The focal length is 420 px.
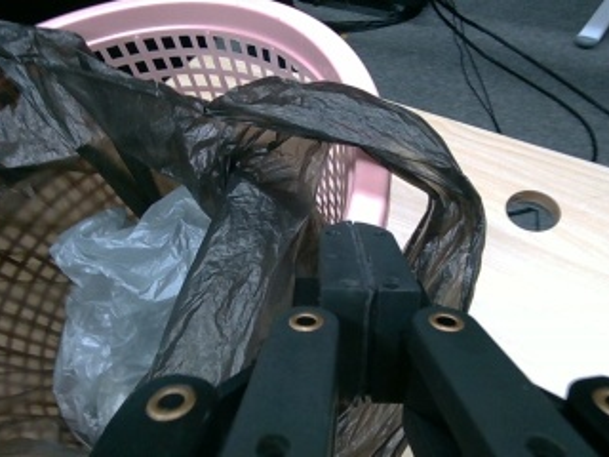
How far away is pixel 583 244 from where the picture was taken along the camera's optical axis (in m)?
0.371

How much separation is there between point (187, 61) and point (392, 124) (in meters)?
0.193

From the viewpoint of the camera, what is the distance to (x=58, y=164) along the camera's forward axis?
0.850 feet

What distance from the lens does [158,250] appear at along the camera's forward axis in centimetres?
21.7

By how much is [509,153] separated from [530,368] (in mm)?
233

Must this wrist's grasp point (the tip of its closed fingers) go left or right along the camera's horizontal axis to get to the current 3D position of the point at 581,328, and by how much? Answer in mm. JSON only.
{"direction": "right", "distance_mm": 216}

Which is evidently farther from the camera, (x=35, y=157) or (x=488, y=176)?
(x=488, y=176)

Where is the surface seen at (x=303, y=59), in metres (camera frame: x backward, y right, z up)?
(-0.197, 0.000, 0.080)

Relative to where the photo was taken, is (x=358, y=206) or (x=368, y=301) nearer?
(x=368, y=301)

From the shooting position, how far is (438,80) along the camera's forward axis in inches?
57.44

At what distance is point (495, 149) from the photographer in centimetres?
45.1

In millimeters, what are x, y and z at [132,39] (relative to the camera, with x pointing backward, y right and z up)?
(-248, -102, 113)

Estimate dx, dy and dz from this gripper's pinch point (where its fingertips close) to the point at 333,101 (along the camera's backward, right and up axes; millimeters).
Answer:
(-17, -3, 46)

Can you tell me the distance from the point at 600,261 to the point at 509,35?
1480mm

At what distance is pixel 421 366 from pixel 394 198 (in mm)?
386

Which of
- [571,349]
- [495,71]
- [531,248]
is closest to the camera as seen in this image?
[571,349]

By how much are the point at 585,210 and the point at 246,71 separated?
34.8 cm

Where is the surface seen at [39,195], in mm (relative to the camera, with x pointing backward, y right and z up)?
(-270, -171, 22)

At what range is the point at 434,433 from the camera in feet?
0.221

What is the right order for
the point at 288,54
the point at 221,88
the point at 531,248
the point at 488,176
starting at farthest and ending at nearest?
the point at 488,176, the point at 531,248, the point at 221,88, the point at 288,54

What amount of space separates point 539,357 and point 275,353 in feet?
1.110

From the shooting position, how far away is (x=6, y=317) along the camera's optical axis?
0.882 feet

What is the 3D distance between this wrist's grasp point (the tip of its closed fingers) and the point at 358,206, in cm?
1.3

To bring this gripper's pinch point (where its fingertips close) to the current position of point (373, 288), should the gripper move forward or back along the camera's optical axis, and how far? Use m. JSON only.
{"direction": "back", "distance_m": 0.035}

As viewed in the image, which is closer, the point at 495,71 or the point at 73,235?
the point at 73,235

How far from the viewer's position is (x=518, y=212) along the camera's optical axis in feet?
1.353

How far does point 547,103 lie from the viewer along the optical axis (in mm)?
1309
